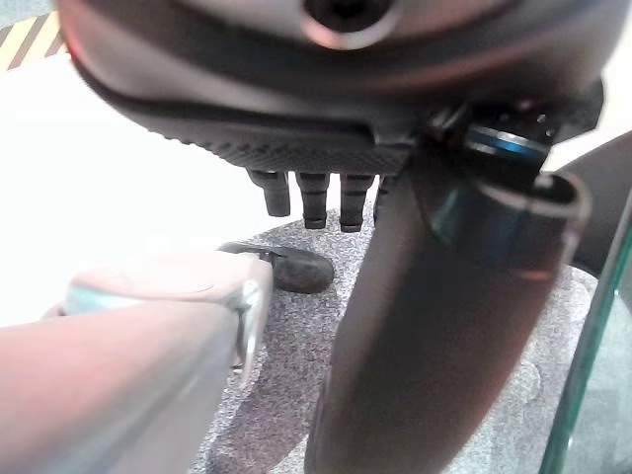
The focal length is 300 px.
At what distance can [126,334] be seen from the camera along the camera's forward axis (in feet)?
0.407

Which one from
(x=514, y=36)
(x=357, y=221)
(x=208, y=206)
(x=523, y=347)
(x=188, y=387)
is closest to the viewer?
(x=514, y=36)

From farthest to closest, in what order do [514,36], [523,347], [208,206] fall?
[208,206] → [523,347] → [514,36]

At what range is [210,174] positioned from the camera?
50.4cm

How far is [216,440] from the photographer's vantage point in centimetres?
47.1

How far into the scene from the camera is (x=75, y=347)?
0.107 m

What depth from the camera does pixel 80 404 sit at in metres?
0.091

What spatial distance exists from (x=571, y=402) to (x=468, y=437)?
0.570 ft

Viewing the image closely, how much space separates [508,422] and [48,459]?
662mm

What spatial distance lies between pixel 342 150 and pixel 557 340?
2.264 ft

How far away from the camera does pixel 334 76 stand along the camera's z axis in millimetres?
48

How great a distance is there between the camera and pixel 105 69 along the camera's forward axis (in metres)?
0.051

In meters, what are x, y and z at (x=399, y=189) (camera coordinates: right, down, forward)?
(0.015, -0.013, 0.064)

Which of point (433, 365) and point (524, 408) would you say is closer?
point (433, 365)

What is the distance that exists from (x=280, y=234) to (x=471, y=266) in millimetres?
470

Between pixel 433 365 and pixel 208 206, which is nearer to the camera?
pixel 433 365

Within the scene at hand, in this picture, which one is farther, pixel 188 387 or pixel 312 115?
pixel 188 387

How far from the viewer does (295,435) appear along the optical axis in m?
0.491

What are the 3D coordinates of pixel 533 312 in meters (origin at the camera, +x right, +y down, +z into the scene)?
(0.041, 0.012, 0.059)

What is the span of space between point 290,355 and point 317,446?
1.347 feet

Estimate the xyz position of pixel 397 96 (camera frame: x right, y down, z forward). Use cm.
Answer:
(1.1, -2.6, 5.0)

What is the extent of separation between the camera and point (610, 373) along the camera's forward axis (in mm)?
193

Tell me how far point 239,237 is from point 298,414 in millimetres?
310
